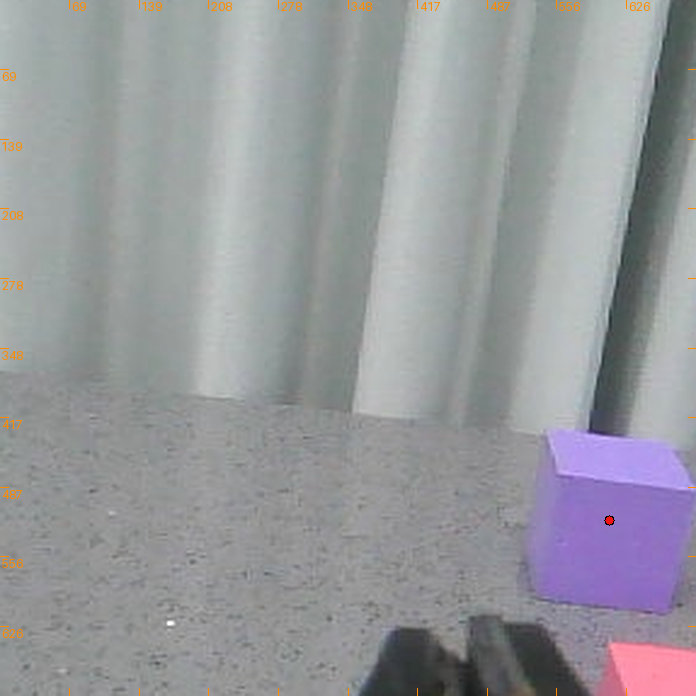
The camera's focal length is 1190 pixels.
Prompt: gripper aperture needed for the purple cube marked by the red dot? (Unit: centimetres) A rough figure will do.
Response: About 7 centimetres.

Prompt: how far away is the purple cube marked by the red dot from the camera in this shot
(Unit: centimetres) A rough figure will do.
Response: About 51 centimetres.

